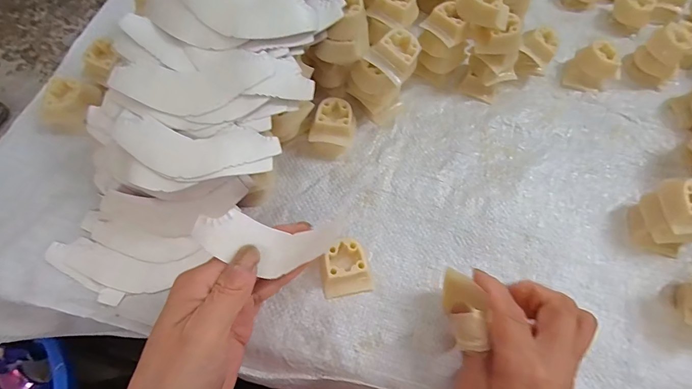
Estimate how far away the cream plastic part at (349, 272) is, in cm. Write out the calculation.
Endpoints: (341, 239), (353, 294)
True size ≈ 4.4 cm
Size in the image = √((353 - 341)² + (294 - 239)²) = 56 px
Focal length ≈ 360 px
Distance = focal length · true size / size in the image = 360 · 4.4 / 56 = 28.3 cm
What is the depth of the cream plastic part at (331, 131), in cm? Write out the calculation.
Endpoints: (331, 96), (331, 159)
True size ≈ 5.6 cm
Size in the image = 159 - 96 = 63 px
Distance = focal length · true size / size in the image = 360 · 5.6 / 63 = 32.0 cm
